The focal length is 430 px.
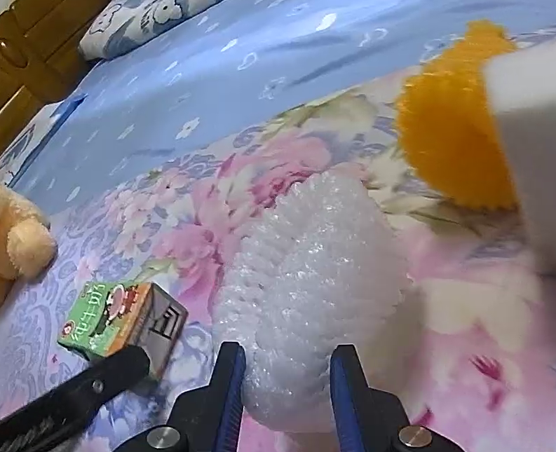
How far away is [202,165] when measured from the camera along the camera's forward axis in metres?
0.353

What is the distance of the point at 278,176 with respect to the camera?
277 mm

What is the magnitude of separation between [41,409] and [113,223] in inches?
10.72

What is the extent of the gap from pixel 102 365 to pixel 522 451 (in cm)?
17.6

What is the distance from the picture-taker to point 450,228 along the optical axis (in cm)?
17.7

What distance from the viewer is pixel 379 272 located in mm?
130

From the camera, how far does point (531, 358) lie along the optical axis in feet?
0.404

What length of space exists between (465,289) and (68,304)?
32.5 centimetres

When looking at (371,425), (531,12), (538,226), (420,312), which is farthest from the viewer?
(531,12)

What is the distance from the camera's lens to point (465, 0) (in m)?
0.343

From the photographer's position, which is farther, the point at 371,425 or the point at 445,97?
the point at 445,97

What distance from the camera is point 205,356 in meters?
0.213

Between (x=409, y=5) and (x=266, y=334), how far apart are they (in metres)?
0.432

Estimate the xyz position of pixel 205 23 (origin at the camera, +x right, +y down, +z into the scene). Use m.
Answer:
(-0.194, -0.546, 1.062)

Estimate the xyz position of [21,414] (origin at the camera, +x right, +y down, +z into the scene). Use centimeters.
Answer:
(-9.6, 6.9, 12.9)

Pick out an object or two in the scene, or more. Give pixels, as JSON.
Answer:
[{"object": "orange foam net", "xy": [450, 134]}, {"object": "white foam net sleeve", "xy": [315, 282]}]

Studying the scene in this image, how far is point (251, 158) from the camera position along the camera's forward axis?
0.311 m

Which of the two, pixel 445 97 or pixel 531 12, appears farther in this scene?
pixel 531 12
